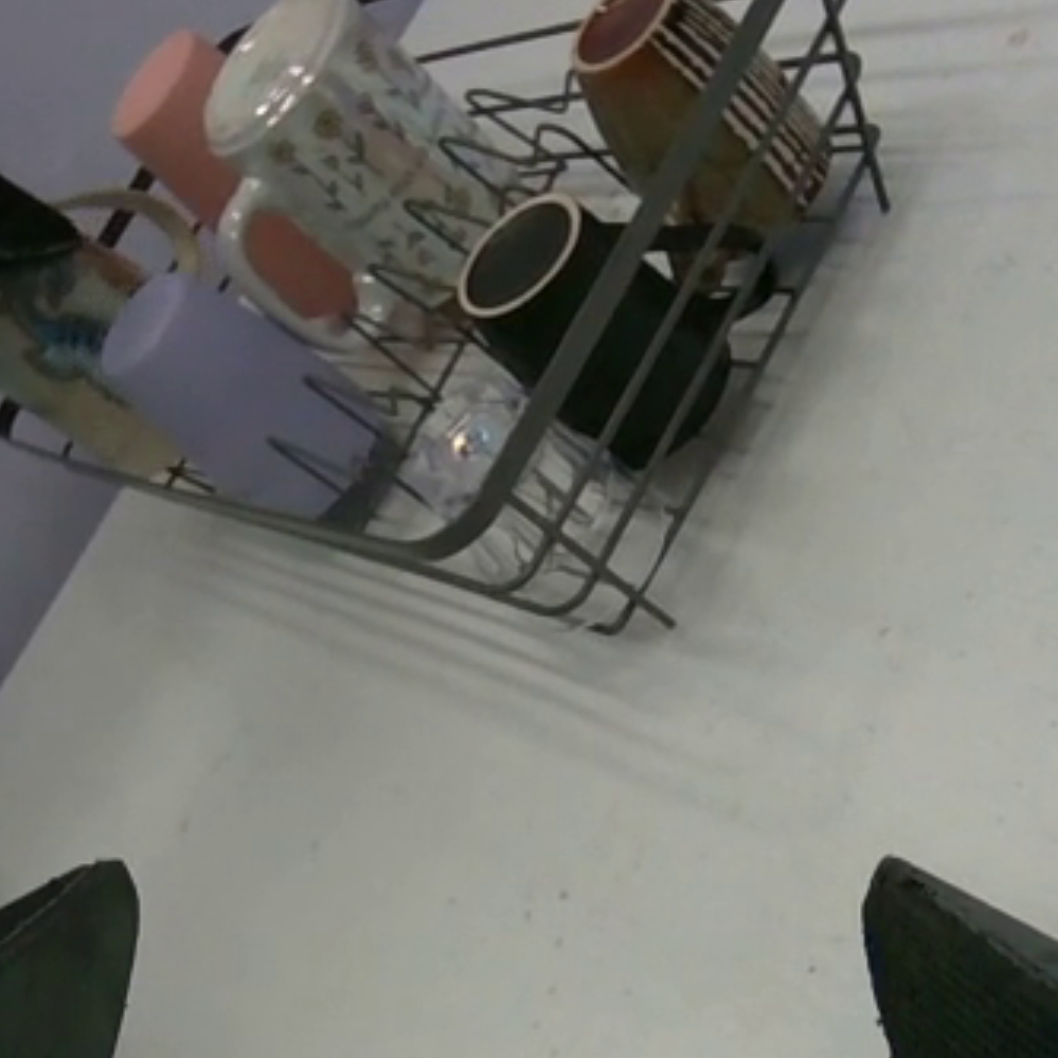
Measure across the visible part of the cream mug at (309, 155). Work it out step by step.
Real span: about 13.4 cm
Opposite edges: (223, 67), (449, 299)
Span in pixels = sqrt((449 - 223)^2 + (299 - 67)^2) = 324 px
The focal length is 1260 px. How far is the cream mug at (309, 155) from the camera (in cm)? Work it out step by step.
Depth = focal length * real span / span in pixels = 1260 * 13.4 / 324 = 52.1 cm
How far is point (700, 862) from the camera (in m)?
0.384
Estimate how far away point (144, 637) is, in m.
0.673
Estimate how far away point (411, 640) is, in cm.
52.2
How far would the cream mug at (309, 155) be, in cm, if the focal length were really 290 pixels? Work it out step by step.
Depth = focal length * real span / span in pixels = 290 * 13.4 / 324 = 12.0 cm
